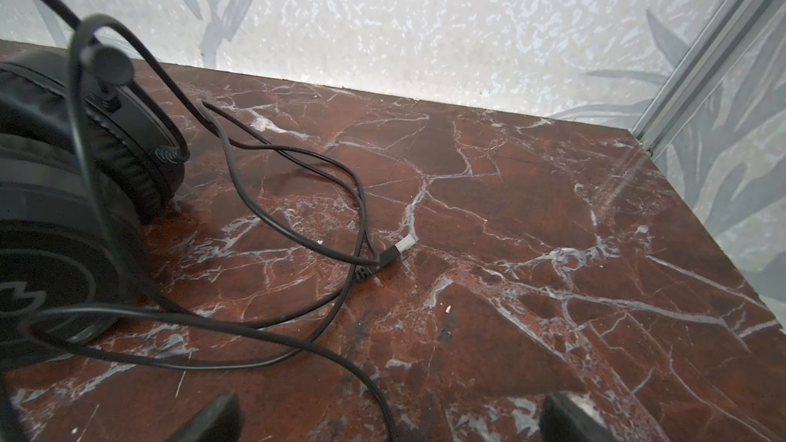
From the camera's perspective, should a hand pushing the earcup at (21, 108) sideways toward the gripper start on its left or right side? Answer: left
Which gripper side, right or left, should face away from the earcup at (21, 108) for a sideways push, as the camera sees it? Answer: right
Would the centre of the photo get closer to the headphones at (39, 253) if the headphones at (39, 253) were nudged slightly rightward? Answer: yes
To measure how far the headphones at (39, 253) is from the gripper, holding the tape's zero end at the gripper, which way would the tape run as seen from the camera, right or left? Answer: left
